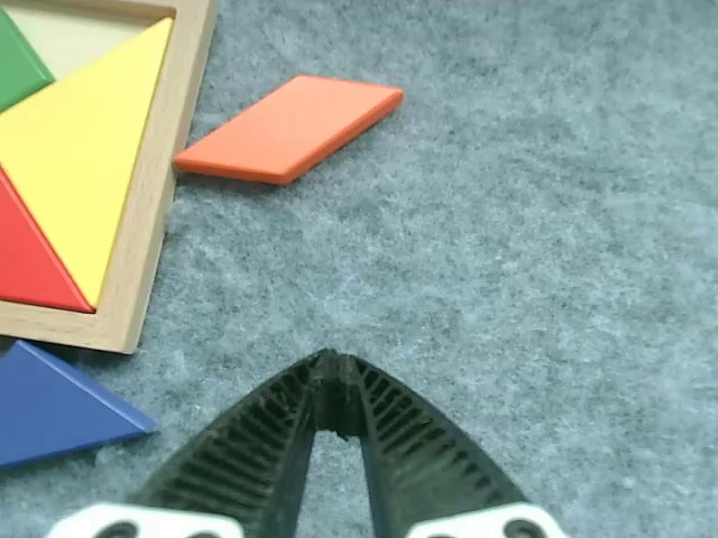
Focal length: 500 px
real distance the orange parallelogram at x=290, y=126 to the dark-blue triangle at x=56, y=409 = 10.5 centimeters
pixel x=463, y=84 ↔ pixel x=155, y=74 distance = 10.1 centimeters
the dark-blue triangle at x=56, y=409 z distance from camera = 13.8 centimeters
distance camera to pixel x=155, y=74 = 16.0 centimeters
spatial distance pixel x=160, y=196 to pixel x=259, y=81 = 5.2 centimeters
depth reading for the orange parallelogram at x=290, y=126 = 15.8 centimeters
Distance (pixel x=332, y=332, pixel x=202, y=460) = 7.2 centimeters
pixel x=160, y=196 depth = 15.4 centimeters
